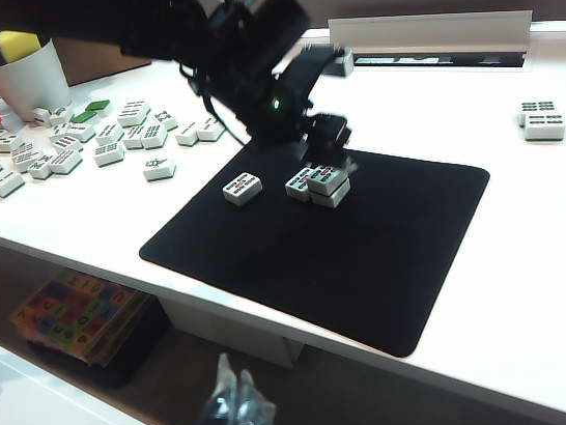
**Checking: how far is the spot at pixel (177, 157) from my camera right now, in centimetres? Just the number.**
77.5

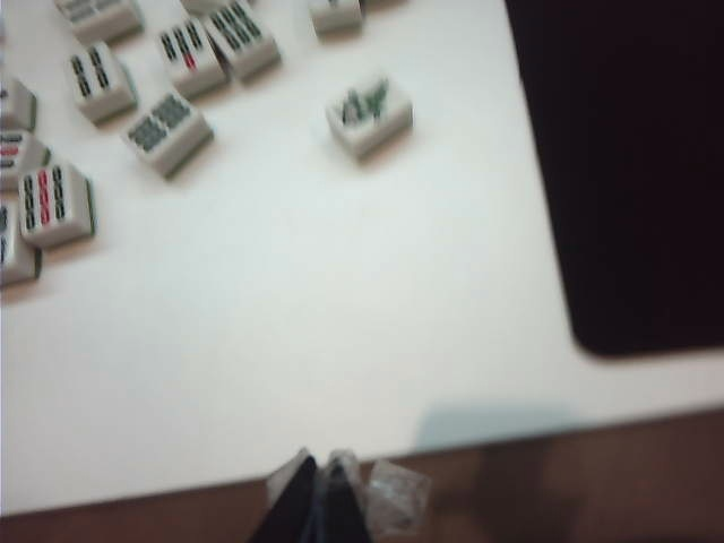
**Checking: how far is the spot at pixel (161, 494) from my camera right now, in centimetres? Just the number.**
26.0

